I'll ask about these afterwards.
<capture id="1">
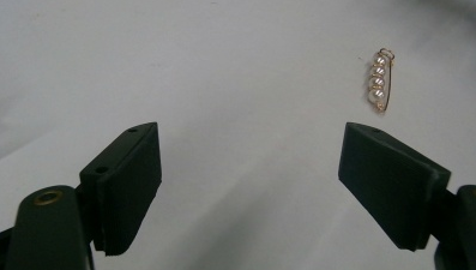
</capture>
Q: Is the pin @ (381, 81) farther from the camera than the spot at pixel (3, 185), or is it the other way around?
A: Looks like the pin @ (381, 81).
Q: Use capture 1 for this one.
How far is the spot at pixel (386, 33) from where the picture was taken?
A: It's about 25.1 centimeters away.
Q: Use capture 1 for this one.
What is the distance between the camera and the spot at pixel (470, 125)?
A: That's 20.5 centimeters.
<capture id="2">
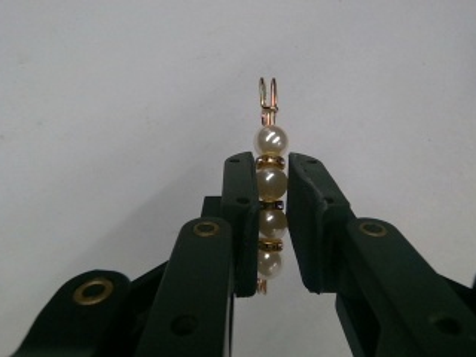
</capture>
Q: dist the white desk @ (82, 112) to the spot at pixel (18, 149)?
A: It's about 3.6 centimeters.
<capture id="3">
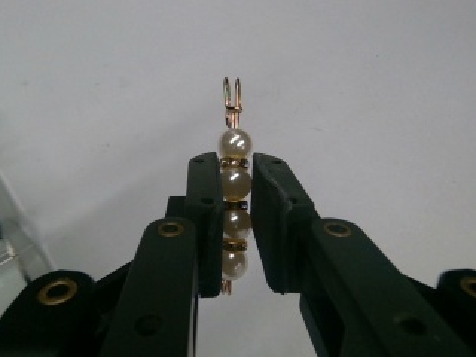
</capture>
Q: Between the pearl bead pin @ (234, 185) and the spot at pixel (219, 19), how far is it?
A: Approximately 19.8 centimeters.
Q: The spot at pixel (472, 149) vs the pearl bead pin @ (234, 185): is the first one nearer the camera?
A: No
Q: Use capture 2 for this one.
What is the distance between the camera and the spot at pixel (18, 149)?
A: Maybe 16.4 centimeters.
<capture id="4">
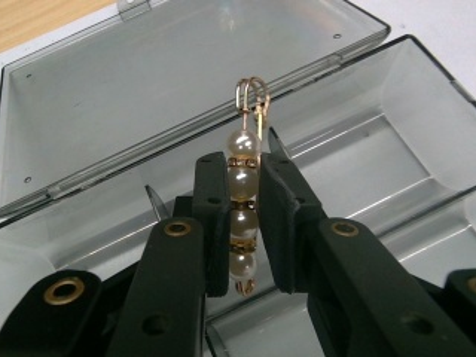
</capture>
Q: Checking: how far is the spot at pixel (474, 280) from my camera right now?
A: The depth is 6.3 centimeters.
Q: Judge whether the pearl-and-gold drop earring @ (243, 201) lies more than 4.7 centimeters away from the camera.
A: Yes
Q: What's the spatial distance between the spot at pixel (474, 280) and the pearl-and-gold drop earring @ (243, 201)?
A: It comes to 6.3 centimeters.
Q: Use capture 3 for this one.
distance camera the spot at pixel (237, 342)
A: 16.8 centimeters from the camera.
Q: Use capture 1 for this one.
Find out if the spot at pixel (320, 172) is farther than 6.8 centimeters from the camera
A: Yes
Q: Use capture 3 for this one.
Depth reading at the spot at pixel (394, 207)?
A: About 22.0 centimeters.
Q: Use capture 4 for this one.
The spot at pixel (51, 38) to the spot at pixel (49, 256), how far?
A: approx 15.0 centimeters
